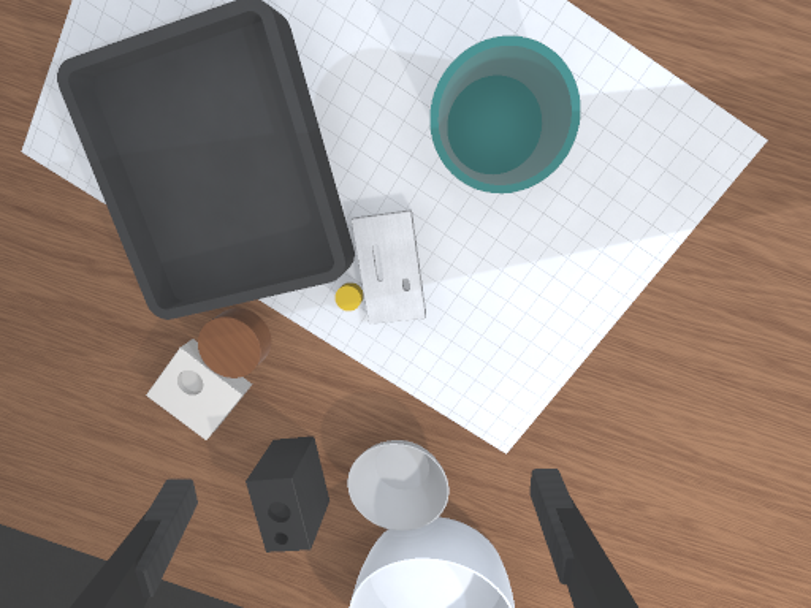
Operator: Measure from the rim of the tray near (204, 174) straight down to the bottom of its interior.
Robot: approximately 1.0 in
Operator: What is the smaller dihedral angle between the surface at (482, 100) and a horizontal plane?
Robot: approximately 0 degrees
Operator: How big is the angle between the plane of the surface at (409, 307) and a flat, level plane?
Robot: approximately 0 degrees
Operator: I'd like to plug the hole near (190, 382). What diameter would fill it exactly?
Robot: approximately 1.0 in
